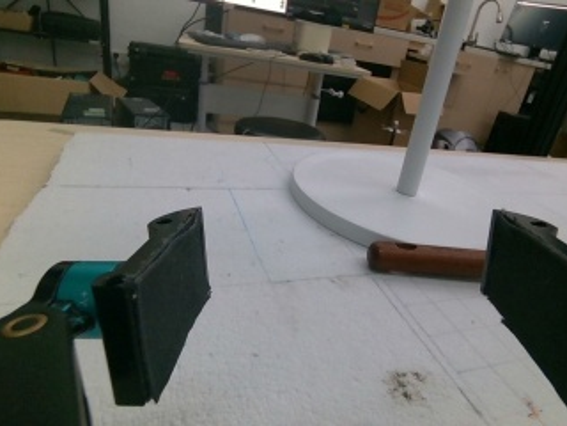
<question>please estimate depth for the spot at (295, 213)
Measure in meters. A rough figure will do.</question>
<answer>0.30 m</answer>
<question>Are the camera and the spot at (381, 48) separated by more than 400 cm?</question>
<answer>No</answer>
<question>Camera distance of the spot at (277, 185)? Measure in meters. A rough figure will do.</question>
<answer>0.34 m</answer>
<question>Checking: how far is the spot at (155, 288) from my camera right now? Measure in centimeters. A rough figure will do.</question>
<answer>7 cm</answer>
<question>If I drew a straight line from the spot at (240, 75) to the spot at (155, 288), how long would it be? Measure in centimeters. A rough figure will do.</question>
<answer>218 cm</answer>
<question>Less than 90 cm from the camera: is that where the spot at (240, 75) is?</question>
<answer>No</answer>
